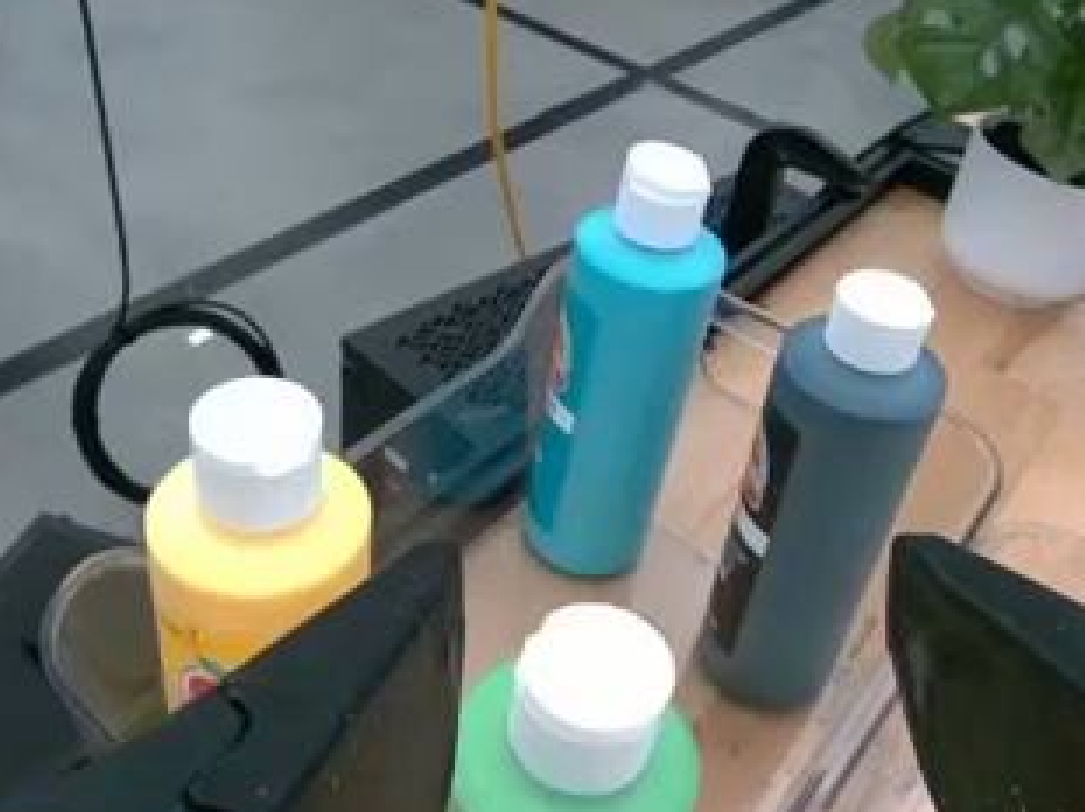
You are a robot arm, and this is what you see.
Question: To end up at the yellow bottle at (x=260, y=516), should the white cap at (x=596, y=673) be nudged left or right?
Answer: Left.

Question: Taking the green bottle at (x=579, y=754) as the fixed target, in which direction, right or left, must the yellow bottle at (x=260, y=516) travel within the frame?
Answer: Right.

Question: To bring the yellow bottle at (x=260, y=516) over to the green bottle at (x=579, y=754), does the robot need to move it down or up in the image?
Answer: Down.

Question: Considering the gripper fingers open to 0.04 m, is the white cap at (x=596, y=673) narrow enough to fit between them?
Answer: Yes.

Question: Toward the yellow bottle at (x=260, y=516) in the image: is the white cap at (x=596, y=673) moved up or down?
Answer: Up.

